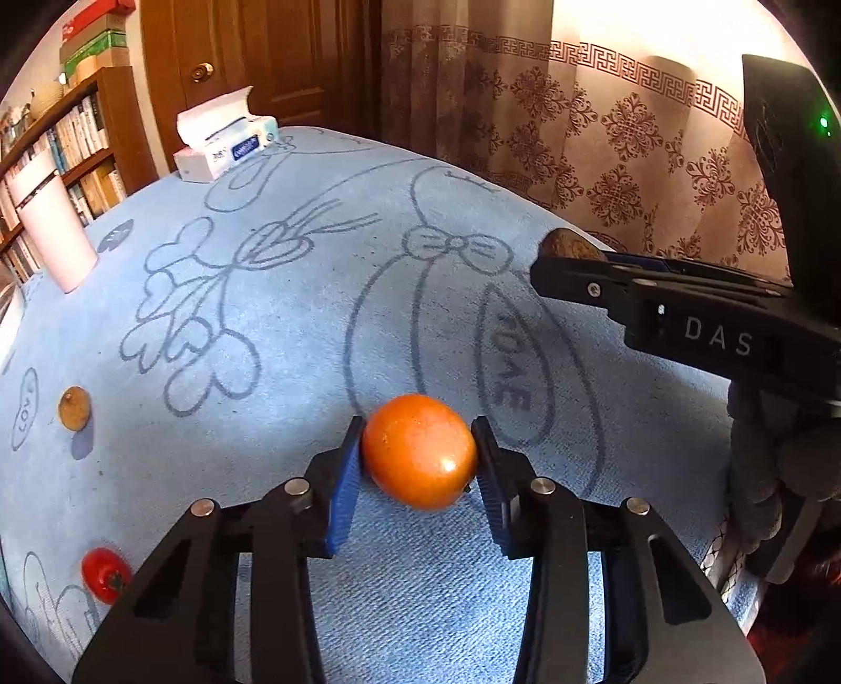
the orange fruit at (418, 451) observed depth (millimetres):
94
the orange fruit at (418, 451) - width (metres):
0.04
